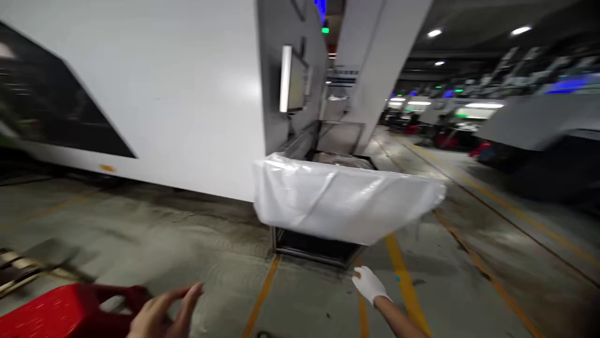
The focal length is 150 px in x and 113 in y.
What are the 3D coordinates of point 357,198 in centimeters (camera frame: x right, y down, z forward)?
(25.5, 16.0, 62.3)

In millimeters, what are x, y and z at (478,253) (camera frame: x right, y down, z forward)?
(1772, 1073, 1431)

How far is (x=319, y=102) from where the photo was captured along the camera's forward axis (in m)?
1.861

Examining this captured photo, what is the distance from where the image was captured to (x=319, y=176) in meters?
0.599

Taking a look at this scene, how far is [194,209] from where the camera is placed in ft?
5.874

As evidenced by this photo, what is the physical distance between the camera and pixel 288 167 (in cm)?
59.8

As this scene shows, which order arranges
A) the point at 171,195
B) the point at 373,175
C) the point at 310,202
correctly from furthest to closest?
the point at 171,195 → the point at 310,202 → the point at 373,175

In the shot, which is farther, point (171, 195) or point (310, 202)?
point (171, 195)

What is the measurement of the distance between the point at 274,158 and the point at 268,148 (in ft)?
0.441

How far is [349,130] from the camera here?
75.81 inches

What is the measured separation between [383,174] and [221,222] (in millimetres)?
1649

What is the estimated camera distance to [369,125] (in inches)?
72.27

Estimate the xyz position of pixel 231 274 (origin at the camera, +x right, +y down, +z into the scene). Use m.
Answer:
(-0.521, 1.081, 1.148)

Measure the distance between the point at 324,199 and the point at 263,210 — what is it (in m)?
0.368

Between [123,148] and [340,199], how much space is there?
146.9cm

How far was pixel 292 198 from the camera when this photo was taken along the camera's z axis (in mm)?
690

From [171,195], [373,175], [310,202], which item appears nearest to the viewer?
[373,175]

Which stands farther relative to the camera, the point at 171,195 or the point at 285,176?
the point at 171,195

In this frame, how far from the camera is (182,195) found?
1959 mm

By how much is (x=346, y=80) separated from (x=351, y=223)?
1881 mm

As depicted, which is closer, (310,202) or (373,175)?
(373,175)

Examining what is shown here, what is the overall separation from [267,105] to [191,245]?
5.193 feet

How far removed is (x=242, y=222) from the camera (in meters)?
1.579
